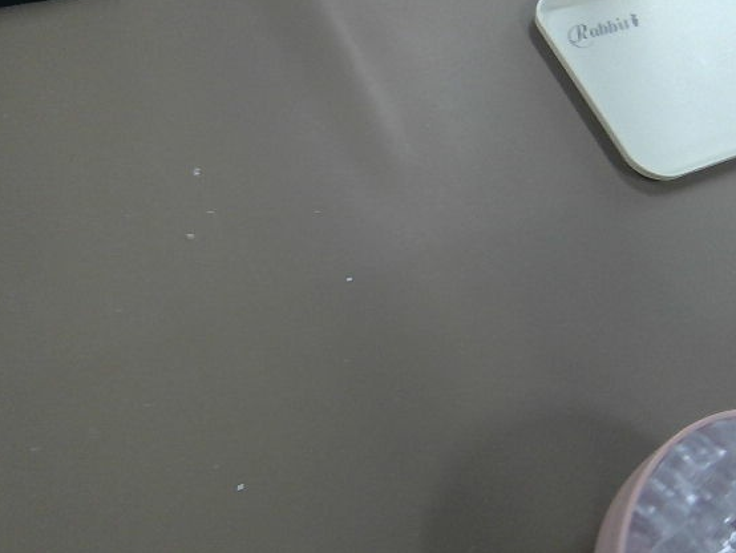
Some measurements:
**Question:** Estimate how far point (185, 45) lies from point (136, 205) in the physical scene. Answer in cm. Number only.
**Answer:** 15.5

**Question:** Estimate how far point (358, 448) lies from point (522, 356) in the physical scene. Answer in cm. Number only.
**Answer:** 13.3

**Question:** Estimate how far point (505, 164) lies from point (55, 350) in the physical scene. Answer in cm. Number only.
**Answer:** 35.5

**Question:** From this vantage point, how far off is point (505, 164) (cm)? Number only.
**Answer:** 50.3

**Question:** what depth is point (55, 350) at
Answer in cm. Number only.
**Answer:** 38.5

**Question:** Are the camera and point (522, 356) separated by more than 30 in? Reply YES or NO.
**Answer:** NO

